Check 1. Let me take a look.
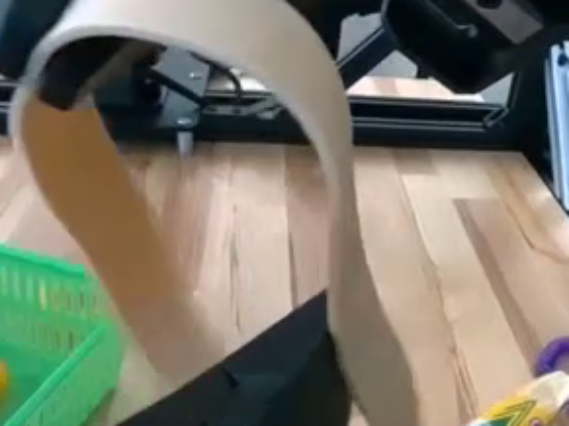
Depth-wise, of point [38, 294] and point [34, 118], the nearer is point [34, 118].
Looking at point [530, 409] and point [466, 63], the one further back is point [530, 409].
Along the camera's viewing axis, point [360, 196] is 0.506 metres out.
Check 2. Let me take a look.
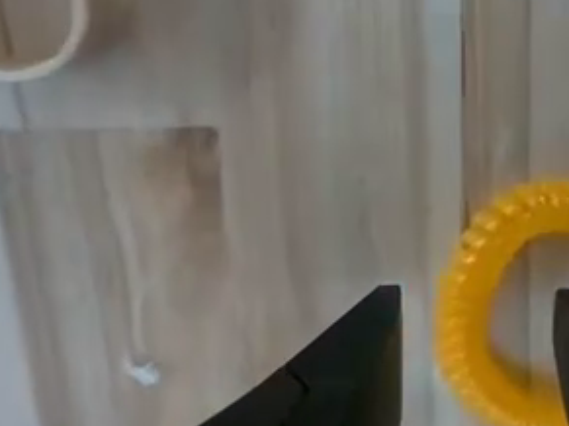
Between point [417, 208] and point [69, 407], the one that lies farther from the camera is point [69, 407].
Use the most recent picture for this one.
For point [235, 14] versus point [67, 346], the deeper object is point [67, 346].
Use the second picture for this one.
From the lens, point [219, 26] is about 0.117 metres away.
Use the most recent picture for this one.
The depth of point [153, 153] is 0.126 metres.
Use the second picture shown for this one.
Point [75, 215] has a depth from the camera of 0.132 metres.
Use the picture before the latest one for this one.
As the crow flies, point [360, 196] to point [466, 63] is 0.337 metres.
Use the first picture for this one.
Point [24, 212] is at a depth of 0.477 metres.
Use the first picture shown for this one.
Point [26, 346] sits 0.354 metres from the camera.
